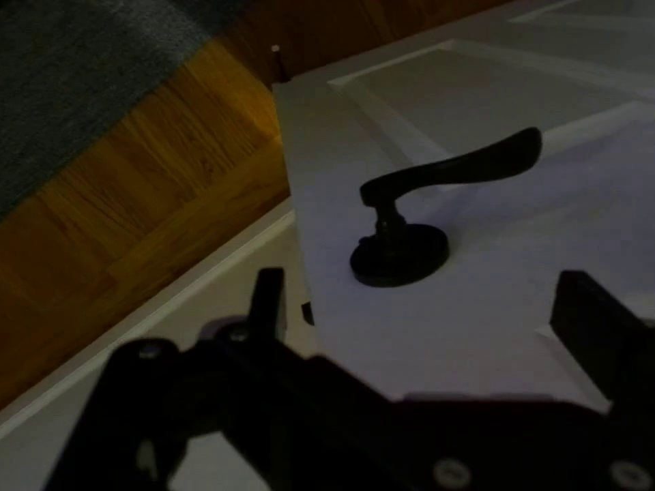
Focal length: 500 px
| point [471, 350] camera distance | 23.6 centimetres |
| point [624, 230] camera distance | 28.1 centimetres |
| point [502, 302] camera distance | 25.9 centimetres |
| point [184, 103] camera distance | 113.7 centimetres |
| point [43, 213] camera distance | 120.2 centimetres |
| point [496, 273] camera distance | 28.1 centimetres |
